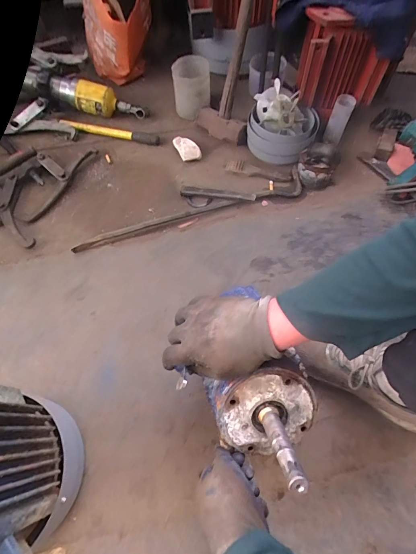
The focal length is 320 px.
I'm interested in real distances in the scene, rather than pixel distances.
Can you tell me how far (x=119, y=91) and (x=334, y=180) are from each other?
0.797 metres

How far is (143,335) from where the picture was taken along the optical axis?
693 millimetres

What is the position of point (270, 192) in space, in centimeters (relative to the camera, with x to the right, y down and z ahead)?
(17.0, -23.2, 86.3)

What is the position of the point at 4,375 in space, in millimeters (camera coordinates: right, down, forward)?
(-436, 210, 674)

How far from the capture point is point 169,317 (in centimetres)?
70.5

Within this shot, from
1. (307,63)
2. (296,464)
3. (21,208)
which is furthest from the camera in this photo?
(21,208)

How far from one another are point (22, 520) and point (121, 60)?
117.1 centimetres

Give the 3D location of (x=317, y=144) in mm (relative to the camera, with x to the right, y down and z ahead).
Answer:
(299, -361, 858)

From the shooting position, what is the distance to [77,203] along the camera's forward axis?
893 mm

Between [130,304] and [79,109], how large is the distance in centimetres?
69.2

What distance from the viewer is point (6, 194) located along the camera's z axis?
882 millimetres

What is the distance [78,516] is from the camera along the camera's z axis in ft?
1.828

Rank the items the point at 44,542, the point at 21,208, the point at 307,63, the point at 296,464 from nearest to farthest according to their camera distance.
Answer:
1. the point at 296,464
2. the point at 44,542
3. the point at 307,63
4. the point at 21,208

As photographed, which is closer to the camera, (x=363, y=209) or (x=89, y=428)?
(x=89, y=428)

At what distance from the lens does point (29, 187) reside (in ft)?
2.950

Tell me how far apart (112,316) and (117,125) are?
0.669 meters

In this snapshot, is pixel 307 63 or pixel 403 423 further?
pixel 307 63

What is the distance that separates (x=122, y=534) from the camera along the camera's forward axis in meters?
0.546

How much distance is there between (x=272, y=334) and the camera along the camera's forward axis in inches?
14.81

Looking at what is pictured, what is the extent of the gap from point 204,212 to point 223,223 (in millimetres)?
73

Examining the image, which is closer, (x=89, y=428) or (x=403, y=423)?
(x=403, y=423)

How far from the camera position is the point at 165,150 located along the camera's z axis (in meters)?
0.943

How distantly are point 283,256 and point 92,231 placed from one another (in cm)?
51.2
